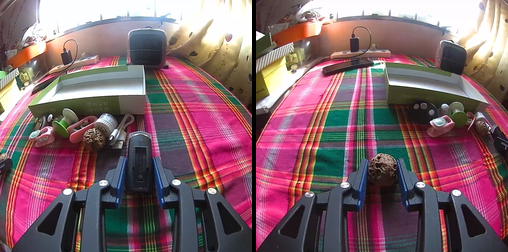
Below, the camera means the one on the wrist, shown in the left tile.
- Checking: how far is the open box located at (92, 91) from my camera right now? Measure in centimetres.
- 24 centimetres
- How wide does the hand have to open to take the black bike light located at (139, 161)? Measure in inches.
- 1 inch
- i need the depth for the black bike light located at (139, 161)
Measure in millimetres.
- 107 millimetres
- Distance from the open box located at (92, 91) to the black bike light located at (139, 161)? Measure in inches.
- 8 inches
